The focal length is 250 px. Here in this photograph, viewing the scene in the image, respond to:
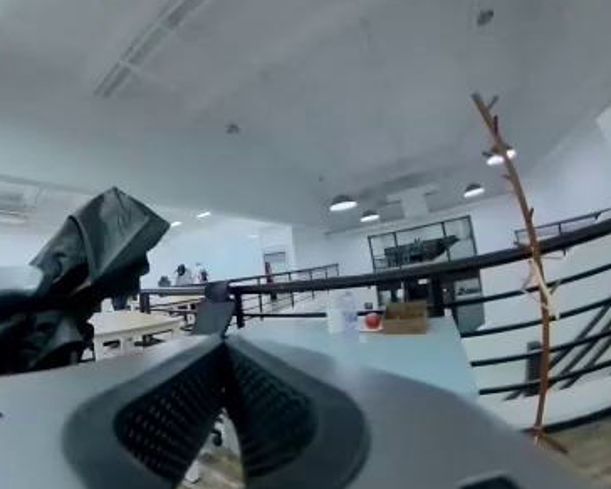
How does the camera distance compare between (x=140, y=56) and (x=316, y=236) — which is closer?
(x=140, y=56)

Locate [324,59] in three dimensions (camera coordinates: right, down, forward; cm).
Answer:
(39.5, -243.6, 294.2)

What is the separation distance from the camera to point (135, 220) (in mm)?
179

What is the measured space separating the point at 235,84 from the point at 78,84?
2124 millimetres

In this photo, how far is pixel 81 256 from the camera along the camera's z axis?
145 mm

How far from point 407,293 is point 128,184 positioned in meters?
8.952

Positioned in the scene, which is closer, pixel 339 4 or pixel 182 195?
pixel 339 4

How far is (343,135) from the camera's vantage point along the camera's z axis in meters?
4.866

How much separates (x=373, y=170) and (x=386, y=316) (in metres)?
5.891

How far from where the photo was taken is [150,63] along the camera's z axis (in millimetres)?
2116

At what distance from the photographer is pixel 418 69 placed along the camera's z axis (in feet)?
11.247

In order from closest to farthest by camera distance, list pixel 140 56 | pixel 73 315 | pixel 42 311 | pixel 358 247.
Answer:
pixel 42 311 → pixel 73 315 → pixel 140 56 → pixel 358 247

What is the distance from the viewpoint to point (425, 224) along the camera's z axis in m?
7.431

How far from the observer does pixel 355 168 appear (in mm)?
6326

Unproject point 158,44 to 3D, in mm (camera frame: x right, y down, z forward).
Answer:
(-1364, -2025, 1754)

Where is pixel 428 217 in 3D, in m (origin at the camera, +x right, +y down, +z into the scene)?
(3.616, -0.701, 7.429)

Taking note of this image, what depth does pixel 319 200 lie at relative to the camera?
22.964ft

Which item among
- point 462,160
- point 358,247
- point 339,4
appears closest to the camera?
point 339,4

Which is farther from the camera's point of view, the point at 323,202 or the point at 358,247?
the point at 358,247

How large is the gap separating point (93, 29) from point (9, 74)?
122.0 centimetres

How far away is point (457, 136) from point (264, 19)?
528.0 cm

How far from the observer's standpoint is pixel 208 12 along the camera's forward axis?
1.817 meters

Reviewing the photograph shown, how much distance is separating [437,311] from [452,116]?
4.963 metres
